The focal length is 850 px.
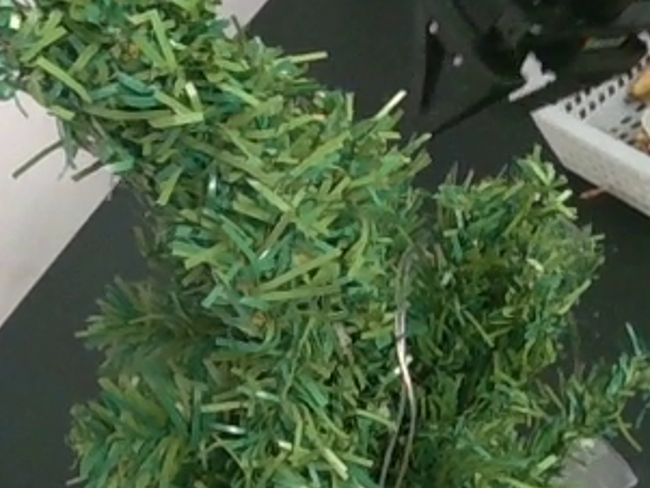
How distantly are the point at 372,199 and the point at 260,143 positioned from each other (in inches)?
2.26

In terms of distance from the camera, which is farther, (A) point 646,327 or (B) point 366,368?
(A) point 646,327

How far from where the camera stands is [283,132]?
0.607ft

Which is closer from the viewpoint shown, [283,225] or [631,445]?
[283,225]

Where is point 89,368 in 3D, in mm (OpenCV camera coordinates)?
(-192, 101, 676)

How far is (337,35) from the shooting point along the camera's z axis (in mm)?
857

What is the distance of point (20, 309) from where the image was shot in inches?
29.10

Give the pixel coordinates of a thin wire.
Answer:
(404,363)

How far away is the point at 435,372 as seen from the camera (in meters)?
0.261

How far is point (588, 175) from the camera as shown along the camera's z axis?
2.062ft

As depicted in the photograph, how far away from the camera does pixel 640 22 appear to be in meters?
0.403

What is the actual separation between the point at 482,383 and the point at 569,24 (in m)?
0.190

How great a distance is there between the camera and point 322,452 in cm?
21.4

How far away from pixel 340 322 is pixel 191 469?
0.192ft

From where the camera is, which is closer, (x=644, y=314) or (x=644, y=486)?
(x=644, y=486)

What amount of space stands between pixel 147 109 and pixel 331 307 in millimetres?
83

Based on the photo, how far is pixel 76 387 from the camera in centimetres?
66.7

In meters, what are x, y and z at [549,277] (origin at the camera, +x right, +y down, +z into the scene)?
(0.068, 0.010, 0.266)
